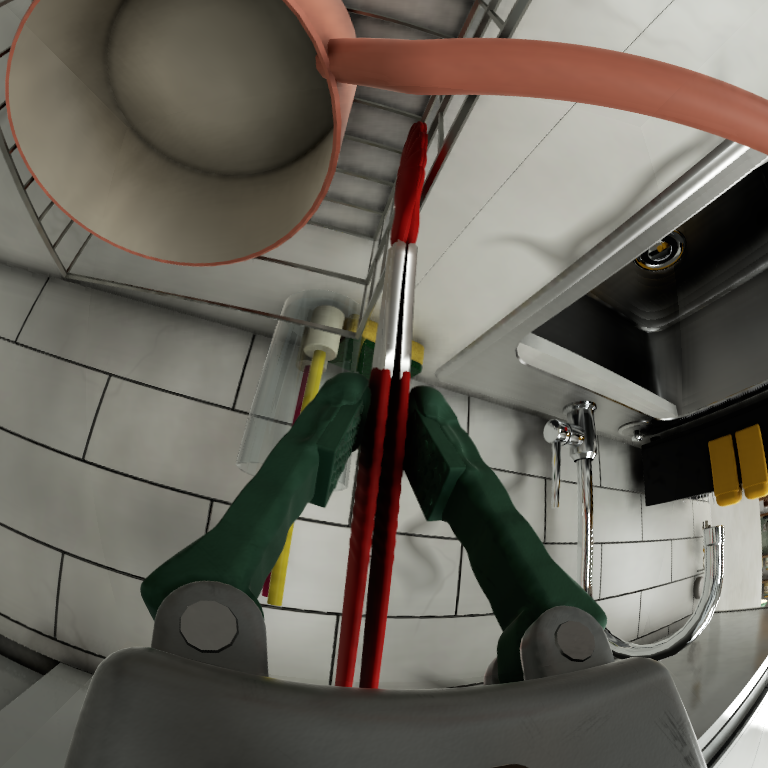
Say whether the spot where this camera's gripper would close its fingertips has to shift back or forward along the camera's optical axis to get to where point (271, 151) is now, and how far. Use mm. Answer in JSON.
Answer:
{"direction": "forward", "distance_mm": 70}

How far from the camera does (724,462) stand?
0.434m

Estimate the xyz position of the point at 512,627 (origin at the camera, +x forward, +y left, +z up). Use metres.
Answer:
(0.065, -0.027, -0.051)

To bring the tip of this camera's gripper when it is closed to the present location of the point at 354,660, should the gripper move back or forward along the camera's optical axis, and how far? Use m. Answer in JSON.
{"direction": "back", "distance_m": 0.020}

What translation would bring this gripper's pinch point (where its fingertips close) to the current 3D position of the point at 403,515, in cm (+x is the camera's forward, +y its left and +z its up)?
(28.9, -2.4, -14.2)

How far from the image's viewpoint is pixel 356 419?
4.40 inches

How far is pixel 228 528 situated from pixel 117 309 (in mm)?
434

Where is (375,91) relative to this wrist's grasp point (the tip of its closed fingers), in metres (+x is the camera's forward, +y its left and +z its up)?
(0.037, 0.004, 0.178)

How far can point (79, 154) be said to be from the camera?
147 mm

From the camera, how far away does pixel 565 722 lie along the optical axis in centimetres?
3.0

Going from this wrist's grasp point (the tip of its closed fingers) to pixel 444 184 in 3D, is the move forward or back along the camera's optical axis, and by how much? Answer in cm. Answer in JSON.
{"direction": "forward", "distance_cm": 9.5}

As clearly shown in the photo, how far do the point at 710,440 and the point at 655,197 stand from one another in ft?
1.698

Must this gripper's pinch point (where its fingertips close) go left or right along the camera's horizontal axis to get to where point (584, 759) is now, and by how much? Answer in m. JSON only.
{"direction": "right", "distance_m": 0.026}

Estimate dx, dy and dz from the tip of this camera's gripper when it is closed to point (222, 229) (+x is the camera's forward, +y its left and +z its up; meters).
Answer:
(0.069, 0.097, 0.105)

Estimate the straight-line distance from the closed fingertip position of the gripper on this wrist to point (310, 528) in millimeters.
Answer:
292

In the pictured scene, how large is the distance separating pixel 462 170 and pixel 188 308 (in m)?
0.336

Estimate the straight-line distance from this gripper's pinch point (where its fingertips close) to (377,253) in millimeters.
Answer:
133

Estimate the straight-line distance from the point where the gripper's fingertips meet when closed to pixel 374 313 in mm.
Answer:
256

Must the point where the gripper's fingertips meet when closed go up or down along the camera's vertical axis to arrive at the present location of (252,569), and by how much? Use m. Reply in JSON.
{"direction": "down", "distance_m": 0.023}

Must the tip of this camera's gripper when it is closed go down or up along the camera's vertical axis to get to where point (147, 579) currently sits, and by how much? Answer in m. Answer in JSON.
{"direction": "down", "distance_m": 0.023}
